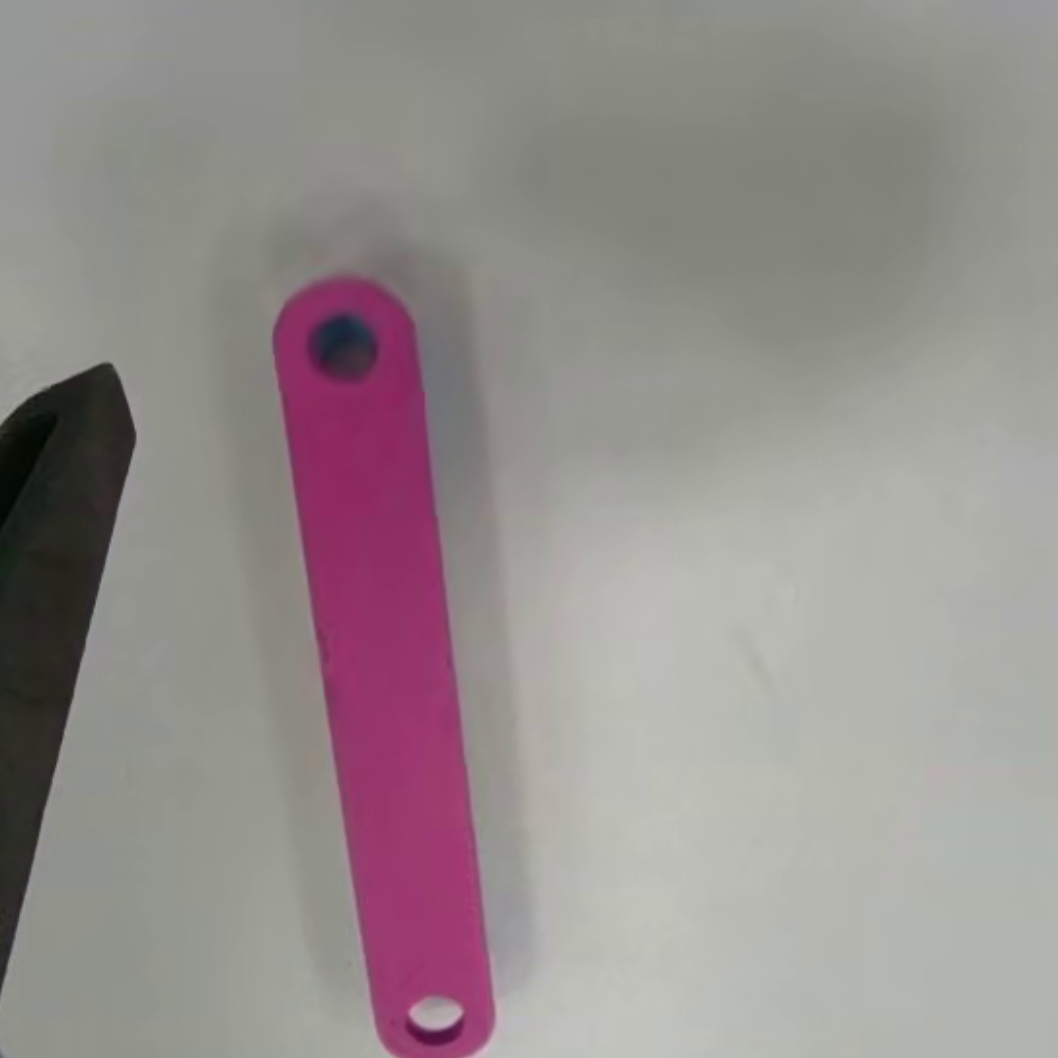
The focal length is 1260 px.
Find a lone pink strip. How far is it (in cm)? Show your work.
Location: (382, 667)
Endpoints: (325, 678), (454, 663)
Apparent size = sqrt((454 - 325)^2 + (678 - 663)^2) = 130 px
Real size: about 2.0 cm
Depth = focal length * real size / apparent size = 1260 * 2.0 / 130 = 19.4 cm
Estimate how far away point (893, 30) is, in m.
0.177
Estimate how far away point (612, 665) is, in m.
0.201
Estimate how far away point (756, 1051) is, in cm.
22.2
